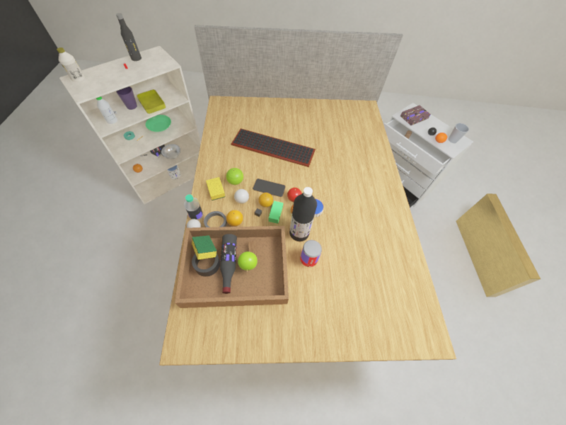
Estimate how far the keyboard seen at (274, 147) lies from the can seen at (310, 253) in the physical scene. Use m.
Around 0.7 meters, point to point.
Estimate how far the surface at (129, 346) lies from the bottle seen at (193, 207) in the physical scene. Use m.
Around 1.1 meters, point to point.
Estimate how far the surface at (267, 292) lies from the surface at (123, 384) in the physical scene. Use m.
Around 1.2 meters, point to point.
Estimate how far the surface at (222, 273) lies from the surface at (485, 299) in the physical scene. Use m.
Around 1.9 meters, point to point.
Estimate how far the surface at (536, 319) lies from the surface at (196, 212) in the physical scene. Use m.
Around 2.3 meters, point to point.
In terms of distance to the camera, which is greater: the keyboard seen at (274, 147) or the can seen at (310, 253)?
The keyboard is the more distant one.
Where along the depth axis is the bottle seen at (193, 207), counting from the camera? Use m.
It's about 1.2 meters away.
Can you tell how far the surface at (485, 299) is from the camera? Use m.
Roughly 1.9 meters from the viewpoint.
